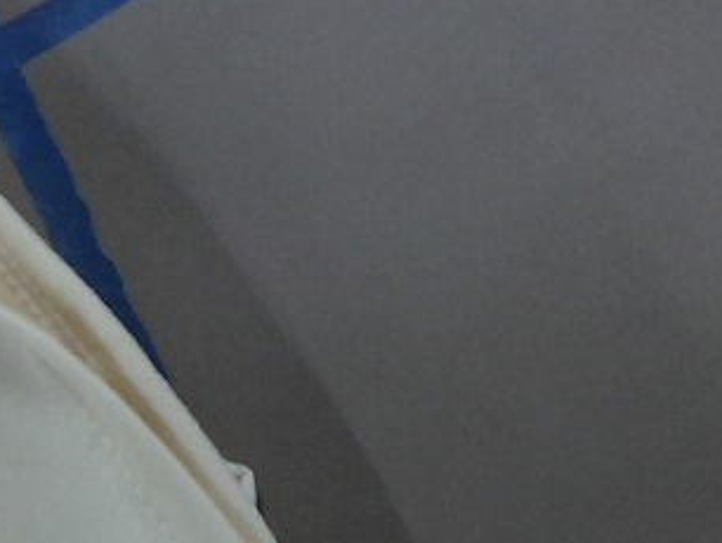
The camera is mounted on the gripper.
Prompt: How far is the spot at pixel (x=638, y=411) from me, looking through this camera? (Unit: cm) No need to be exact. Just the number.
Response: 20

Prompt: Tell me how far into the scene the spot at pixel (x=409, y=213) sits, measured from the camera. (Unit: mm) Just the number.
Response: 207

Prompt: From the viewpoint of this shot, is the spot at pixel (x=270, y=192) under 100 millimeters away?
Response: No

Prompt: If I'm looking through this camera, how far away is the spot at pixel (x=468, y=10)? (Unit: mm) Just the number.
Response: 209

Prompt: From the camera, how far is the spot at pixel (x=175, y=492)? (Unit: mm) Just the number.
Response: 198

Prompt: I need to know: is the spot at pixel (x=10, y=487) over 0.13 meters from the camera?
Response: Yes

